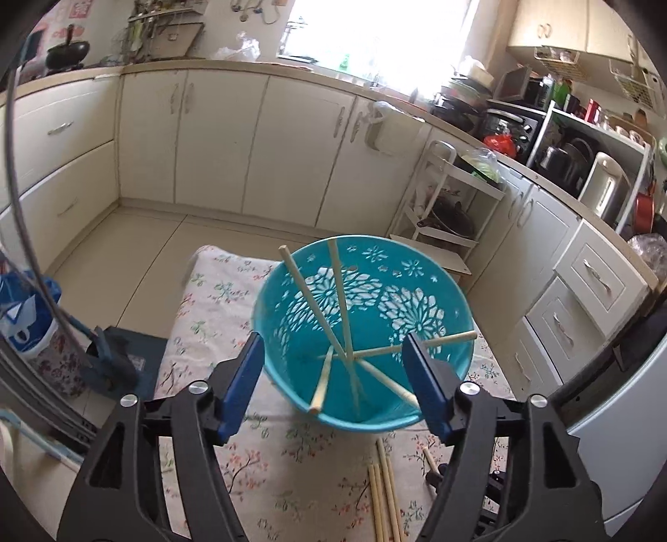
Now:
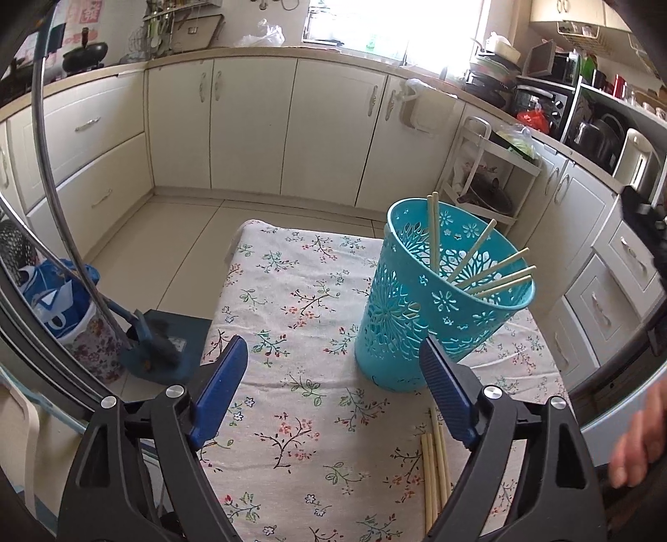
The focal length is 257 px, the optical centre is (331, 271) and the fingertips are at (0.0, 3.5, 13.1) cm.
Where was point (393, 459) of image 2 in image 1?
[341, 488]
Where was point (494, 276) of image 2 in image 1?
[439, 328]
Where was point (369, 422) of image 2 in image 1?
[315, 453]
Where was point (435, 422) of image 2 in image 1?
[382, 453]
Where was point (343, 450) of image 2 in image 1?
[291, 479]
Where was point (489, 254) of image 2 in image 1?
[435, 299]
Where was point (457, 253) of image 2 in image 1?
[399, 290]
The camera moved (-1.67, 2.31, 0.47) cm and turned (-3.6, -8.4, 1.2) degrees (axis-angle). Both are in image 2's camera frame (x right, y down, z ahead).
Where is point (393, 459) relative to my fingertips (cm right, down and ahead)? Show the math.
Match in image 1: (341, 488)
Lens distortion: too large to triangulate
Depth by eye ≈ 18.5 cm
Right of the camera ≈ 5.7 cm
Down from the camera ≈ 17.4 cm
From the fingertips = (right, down, depth) − fingertips = (5.7, 17.4, 18.5) − (0.0, 3.5, 13.1) = (5.7, 13.9, 5.4) cm
Would closing now pinch that exact spot? no
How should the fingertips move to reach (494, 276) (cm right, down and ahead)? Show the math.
Match in image 1: (439, 328)
Lens distortion: too large to triangulate
Depth by eye ≈ 20.6 cm
Right of the camera ≈ 15.2 cm
Down from the camera ≈ 0.5 cm
From the fingertips = (right, down, depth) − fingertips = (15.2, 0.5, 20.6) − (0.0, 3.5, 13.1) = (15.2, -3.0, 7.5) cm
Would closing now pinch that exact spot? no
